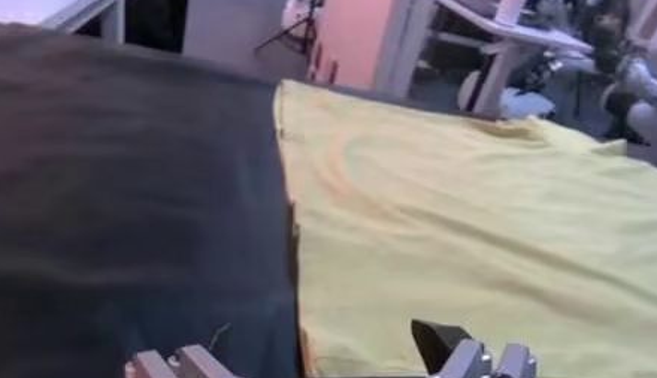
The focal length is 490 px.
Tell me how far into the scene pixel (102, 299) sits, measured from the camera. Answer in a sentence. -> The depth of pixel (102, 299) is 0.312 meters.
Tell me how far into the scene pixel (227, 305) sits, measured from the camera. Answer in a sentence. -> The depth of pixel (227, 305) is 0.328 meters.
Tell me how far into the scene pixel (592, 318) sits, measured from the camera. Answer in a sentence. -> The depth of pixel (592, 318) is 0.374 meters.
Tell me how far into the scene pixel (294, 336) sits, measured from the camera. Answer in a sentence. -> The depth of pixel (294, 336) is 0.315 meters.
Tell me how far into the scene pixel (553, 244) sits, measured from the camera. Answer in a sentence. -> The depth of pixel (553, 244) is 0.464 meters.
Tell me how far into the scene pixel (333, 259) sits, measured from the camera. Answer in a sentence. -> The depth of pixel (333, 259) is 0.391 meters.
